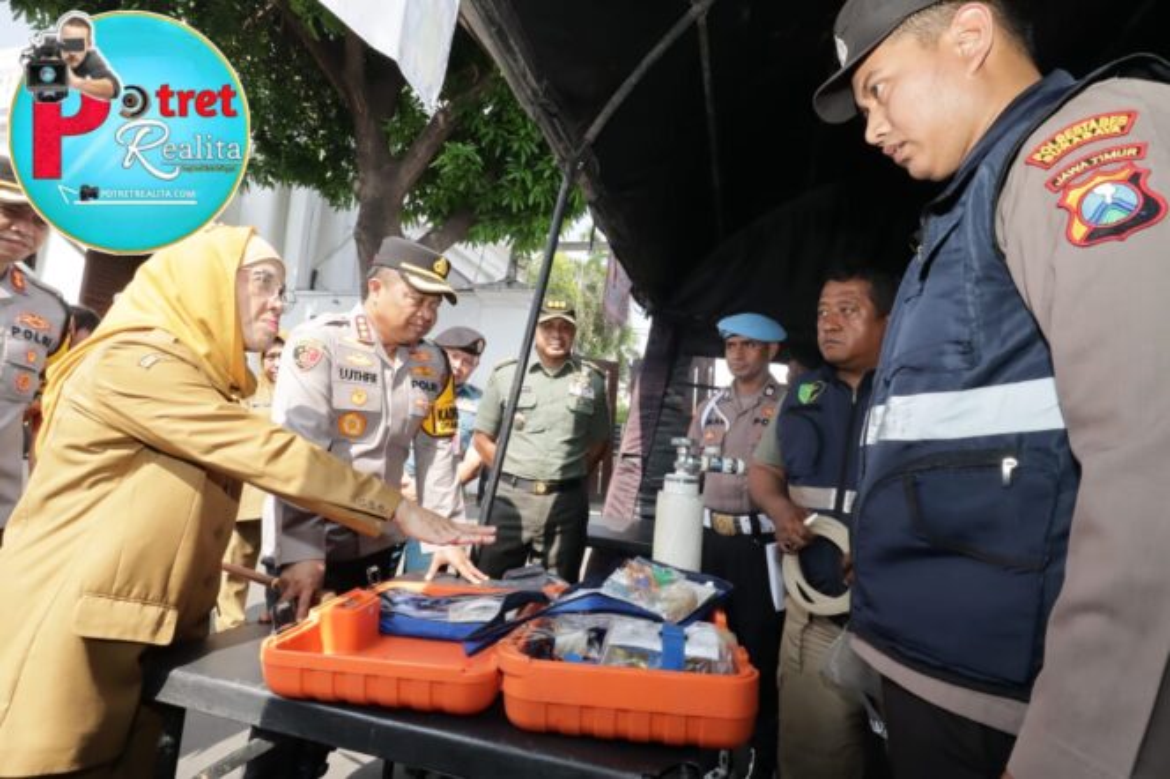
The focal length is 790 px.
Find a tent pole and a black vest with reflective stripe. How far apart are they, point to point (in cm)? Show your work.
Tent pole: at (529, 341), depth ≈ 235.6 cm
Black vest with reflective stripe: at (964, 448), depth ≈ 90.8 cm
Difference across the image ≈ 64.0 cm
Depth difference = 235.6 − 90.8 = 144.8 cm
Distance = √(difference across the image² + depth difference²) = √(64.0² + 144.8²) = 158.3 cm
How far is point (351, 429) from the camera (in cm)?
197.7
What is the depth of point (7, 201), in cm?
219.7
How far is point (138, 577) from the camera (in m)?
1.27
